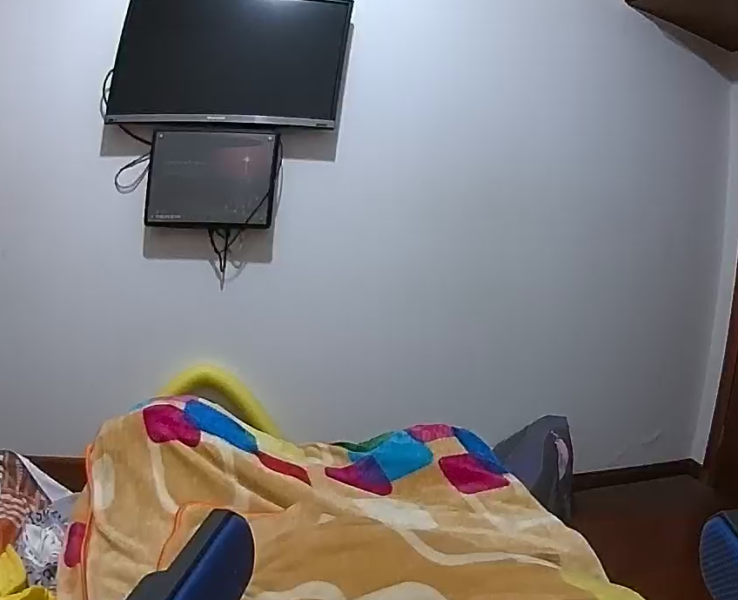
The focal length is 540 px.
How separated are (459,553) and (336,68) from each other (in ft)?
4.671

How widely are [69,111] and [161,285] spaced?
2.203ft

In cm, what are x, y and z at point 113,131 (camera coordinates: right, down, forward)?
(-83.0, -54.5, 151.2)

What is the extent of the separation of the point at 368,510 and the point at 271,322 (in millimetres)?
940

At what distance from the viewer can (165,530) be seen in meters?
0.667

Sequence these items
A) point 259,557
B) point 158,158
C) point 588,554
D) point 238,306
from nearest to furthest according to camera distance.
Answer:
point 259,557 < point 588,554 < point 158,158 < point 238,306

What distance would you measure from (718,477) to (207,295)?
2.199 m

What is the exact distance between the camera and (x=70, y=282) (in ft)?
5.036

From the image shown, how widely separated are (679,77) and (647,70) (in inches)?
7.18

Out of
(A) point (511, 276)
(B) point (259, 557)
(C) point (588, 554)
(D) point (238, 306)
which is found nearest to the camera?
(B) point (259, 557)

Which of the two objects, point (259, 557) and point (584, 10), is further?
point (584, 10)

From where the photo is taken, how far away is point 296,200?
1650mm

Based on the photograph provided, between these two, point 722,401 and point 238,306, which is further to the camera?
point 722,401

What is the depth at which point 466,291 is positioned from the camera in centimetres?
178.8

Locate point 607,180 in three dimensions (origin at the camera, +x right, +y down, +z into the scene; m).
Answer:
(0.876, -0.471, 1.840)

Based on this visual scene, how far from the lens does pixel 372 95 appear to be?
1651 mm

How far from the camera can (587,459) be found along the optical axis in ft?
6.497

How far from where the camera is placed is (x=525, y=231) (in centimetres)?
180.0

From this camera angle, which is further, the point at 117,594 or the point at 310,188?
the point at 310,188

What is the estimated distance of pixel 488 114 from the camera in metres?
1.728

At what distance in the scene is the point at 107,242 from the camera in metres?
1.549

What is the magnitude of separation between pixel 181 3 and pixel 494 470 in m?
1.589

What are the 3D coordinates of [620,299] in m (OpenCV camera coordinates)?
(0.967, -0.018, 1.909)
